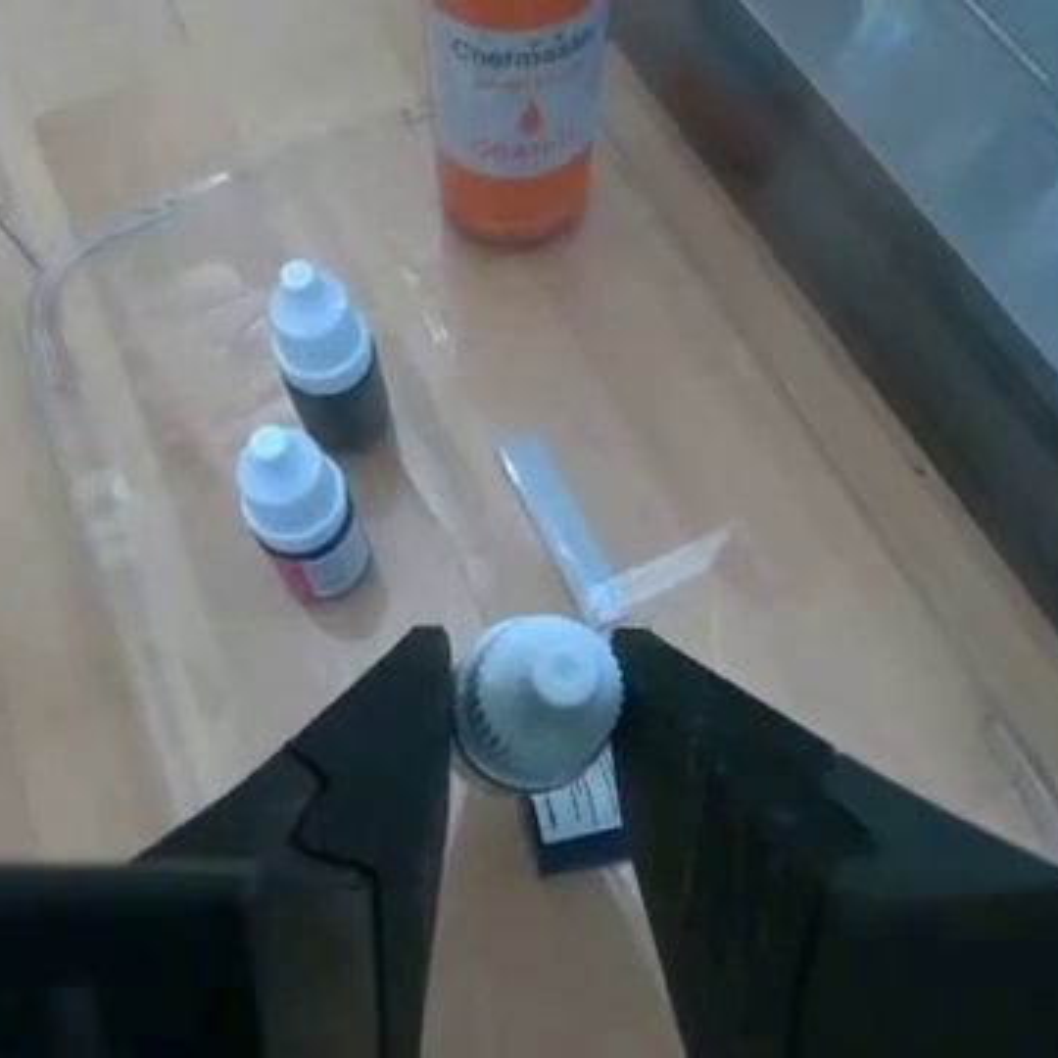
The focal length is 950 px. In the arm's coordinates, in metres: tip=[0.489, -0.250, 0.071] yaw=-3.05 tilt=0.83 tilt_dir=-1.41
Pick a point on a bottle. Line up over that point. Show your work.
Bottle: at (518, 48)
Where the gripper would land: (530, 690)
Gap right in the image ~ 0.003 m
Gap up in the image ~ 0.112 m
Image right, in the arm's axes = (cos(yaw), sin(yaw)) = (cos(-3.05), sin(-3.05)) = (-0.996, -0.091)
Image up, in the arm's axes = (-sin(yaw), cos(yaw)) = (0.091, -0.996)
Move = gap right * image right + gap up * image up = 0.003 * (-0.996, -0.091) + 0.112 * (0.091, -0.996) = (0.007, -0.112) m
Target = tip + move = (0.489, -0.250) + (0.007, -0.112) = (0.496, -0.362) m
Distance to move = sqrt(0.007**2 + (-0.112)**2) = 0.112 m
Lined up before the move (within 0.02 m)? 0.112 >= 0.02, so no
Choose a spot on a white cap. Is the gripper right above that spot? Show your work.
White cap: at (315, 324)
Where the gripper would land: (530, 690)
Gap right in the image ~ -0.033 m
Gap up in the image ~ 0.073 m
Image right, in the arm's axes = (cos(yaw), sin(yaw)) = (cos(-3.05), sin(-3.05)) = (-0.996, -0.091)
Image up, in the arm's axes = (-sin(yaw), cos(yaw)) = (0.091, -0.996)
Move = gap right * image right + gap up * image up = -0.033 * (-0.996, -0.091) + 0.073 * (0.091, -0.996) = (0.040, -0.070) m
Target = tip + move = (0.489, -0.250) + (0.040, -0.070) = (0.529, -0.320) m
Distance to move = sqrt(0.040**2 + (-0.070)**2) = 0.081 m
Lined up (within 0.02 m)? 0.081 >= 0.02, so no
